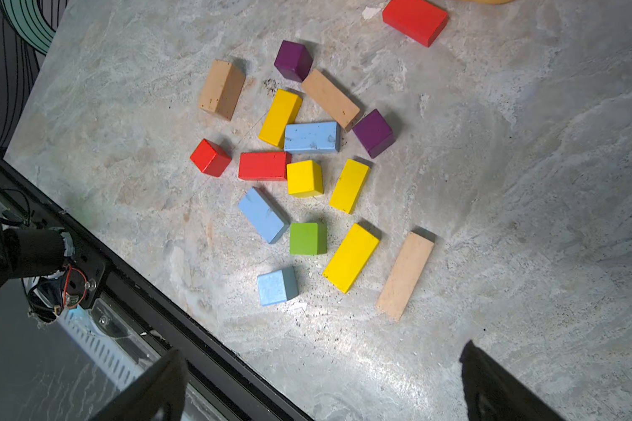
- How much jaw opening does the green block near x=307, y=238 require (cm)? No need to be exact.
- 4 cm
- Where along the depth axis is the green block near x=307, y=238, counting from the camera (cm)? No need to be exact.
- 29 cm
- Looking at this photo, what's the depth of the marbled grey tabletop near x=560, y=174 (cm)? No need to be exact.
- 25 cm
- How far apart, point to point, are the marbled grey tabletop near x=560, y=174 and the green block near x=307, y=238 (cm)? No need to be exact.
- 24 cm
